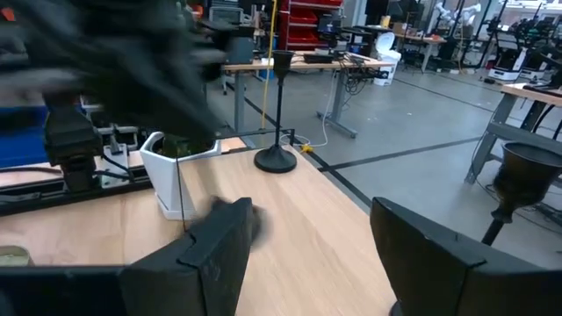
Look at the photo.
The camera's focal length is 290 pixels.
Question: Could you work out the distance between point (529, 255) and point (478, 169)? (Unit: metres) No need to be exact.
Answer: 0.85

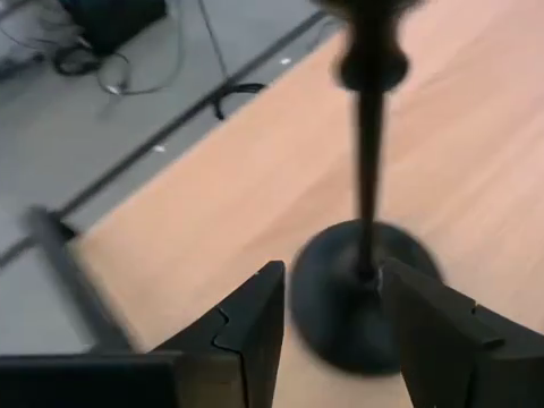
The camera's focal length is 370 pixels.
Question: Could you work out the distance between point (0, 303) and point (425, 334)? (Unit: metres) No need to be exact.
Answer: 1.69

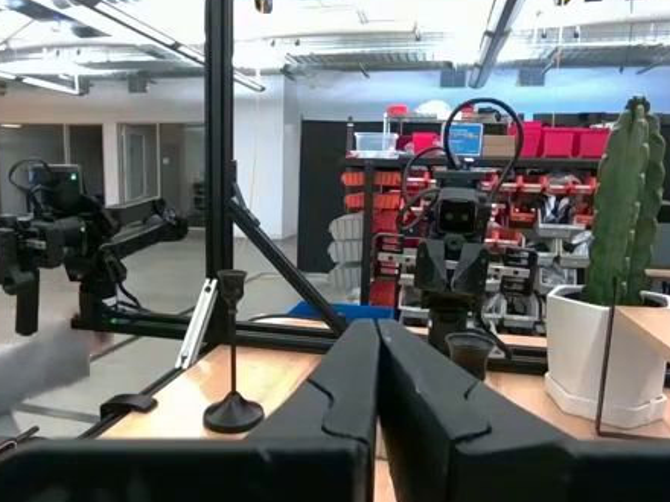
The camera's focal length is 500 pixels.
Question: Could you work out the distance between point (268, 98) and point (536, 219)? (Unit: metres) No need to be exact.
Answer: 3.58

